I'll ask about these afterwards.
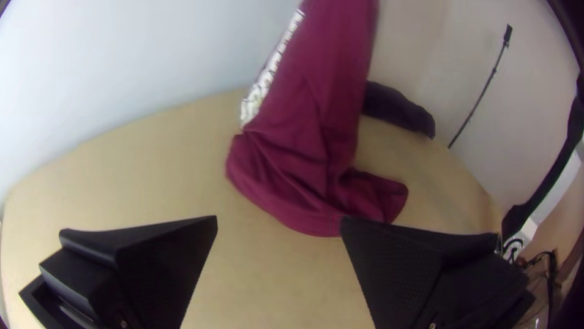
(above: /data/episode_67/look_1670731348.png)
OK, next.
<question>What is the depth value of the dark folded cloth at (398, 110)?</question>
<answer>0.500m.</answer>
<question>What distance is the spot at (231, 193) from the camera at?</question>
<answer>0.299m.</answer>
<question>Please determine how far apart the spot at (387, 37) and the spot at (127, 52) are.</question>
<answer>1.057m.</answer>
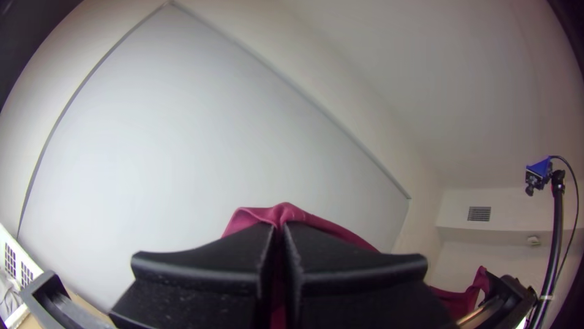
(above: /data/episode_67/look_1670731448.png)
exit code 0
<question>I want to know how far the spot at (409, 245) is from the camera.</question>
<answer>1.288m.</answer>
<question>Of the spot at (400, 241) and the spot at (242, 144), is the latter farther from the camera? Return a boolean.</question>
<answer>False</answer>
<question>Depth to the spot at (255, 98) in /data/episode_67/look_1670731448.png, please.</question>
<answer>0.885m.</answer>
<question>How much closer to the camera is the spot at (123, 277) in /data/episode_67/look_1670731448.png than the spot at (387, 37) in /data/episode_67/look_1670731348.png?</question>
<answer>0.305m.</answer>
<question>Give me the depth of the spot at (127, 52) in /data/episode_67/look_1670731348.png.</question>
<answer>0.332m.</answer>
